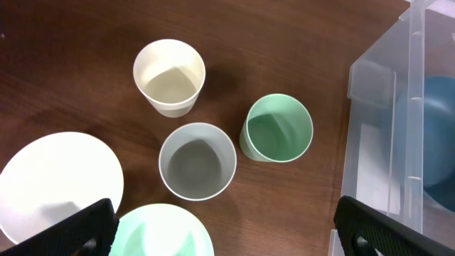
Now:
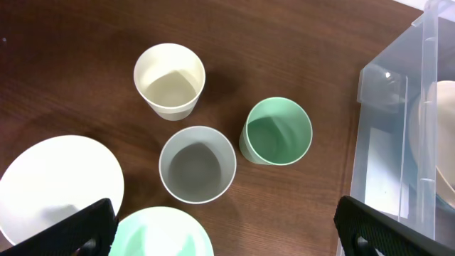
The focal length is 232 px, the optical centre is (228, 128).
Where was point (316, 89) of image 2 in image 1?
[317, 86]
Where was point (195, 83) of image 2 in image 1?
[195, 80]
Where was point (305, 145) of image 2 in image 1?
[305, 142]
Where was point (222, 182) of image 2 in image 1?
[222, 179]
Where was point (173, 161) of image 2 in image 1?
[173, 158]
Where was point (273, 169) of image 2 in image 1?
[273, 166]
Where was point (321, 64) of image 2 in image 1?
[322, 61]
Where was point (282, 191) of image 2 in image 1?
[282, 188]
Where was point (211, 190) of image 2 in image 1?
[211, 187]
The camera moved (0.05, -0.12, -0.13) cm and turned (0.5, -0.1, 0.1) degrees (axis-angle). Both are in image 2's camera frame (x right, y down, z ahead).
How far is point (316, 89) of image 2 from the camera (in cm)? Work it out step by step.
In image 1: (317, 86)
Lens distortion: small
With the camera's turn undone = (317, 86) rotated by (-0.5, 0.1, -0.1) degrees = (317, 88)
Shift in x = 317 - 316 = 1 px, too small to triangulate
Depth by eye ≈ 37.6 cm
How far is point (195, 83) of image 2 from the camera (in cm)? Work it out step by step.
In image 1: (195, 80)
Lens distortion: small
With the camera's turn undone = (195, 80) rotated by (-0.5, 0.1, -0.1) degrees = (195, 82)
Shift in y = 82 - 83 = -1 px, too small to triangulate
Depth by eye ≈ 30.7 cm
